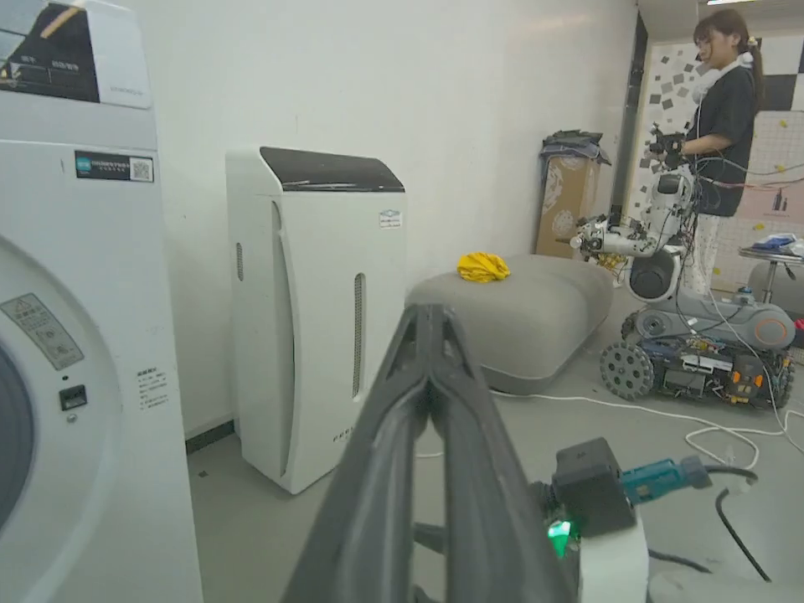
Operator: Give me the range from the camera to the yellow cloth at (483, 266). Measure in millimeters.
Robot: 1566
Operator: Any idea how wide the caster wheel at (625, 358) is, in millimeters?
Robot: 180
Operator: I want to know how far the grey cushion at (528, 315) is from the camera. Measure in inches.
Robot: 52.9
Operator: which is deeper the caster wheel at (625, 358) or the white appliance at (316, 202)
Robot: caster wheel
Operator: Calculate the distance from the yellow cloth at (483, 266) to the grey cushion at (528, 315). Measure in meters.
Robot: 0.307
